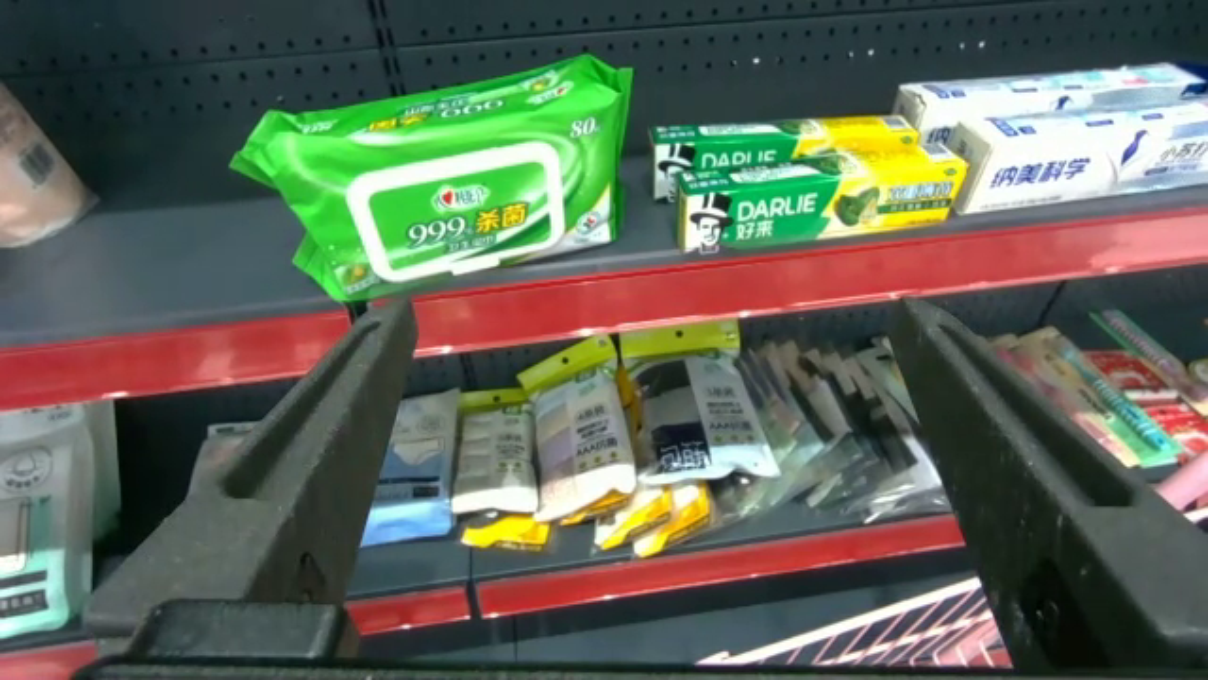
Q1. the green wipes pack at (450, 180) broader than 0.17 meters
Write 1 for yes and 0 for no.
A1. 0

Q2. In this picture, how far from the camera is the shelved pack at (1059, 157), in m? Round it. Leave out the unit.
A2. 0.42

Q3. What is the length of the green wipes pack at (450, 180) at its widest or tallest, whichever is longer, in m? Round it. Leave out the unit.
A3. 0.19

